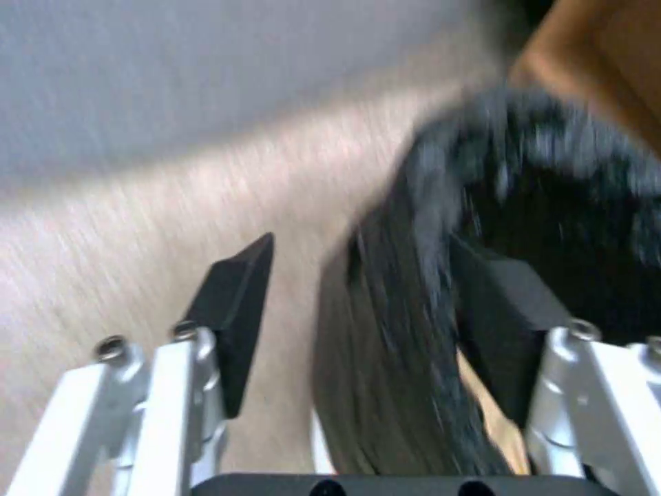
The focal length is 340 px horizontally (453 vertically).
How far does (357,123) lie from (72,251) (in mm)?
402

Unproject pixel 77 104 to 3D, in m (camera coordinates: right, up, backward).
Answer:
(-0.243, 0.105, -0.321)

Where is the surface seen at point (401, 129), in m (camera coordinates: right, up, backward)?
(0.119, 0.157, -0.581)

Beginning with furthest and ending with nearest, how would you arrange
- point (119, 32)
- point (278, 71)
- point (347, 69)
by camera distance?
point (347, 69) → point (278, 71) → point (119, 32)

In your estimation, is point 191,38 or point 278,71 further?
point 278,71

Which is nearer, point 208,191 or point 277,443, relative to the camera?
point 277,443

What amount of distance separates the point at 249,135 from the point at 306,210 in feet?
0.371

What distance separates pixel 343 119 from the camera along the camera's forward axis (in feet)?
1.779

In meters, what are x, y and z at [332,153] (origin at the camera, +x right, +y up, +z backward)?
(0.001, 0.110, -0.509)

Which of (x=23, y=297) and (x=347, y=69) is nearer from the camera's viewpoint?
(x=23, y=297)

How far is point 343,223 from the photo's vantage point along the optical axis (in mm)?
470

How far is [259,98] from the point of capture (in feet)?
1.458

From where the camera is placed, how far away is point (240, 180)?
0.441 meters

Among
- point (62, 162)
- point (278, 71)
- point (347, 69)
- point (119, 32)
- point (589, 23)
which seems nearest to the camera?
point (119, 32)

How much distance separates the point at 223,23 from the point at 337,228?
0.740 ft

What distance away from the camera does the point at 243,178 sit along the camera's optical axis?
1.454 feet

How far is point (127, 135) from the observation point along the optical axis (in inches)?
14.57

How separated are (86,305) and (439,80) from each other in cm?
64.2

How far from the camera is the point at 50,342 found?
0.311 meters

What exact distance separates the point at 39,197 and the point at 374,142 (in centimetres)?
43.2

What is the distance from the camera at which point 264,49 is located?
1.299ft

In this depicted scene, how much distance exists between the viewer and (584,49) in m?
0.781

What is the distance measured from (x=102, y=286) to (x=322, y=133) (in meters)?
0.323
